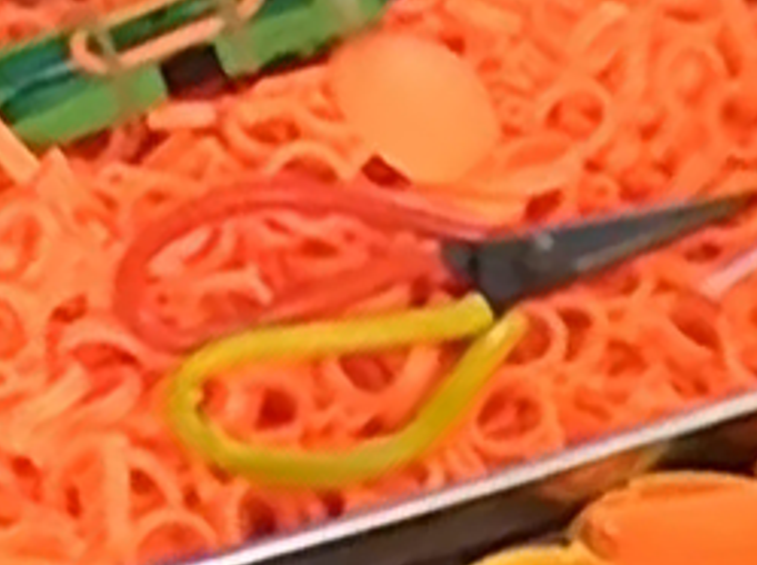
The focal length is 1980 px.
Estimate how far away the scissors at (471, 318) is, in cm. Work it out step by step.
Edge pixels: (183, 201), (735, 217)
Real span across the view ≈ 14.2 cm
Span in the image = √((735 - 183)² + (217 - 201)²) = 552 px
Depth = focal length × real span / span in the image = 1980 × 14.2 / 552 = 50.9 cm
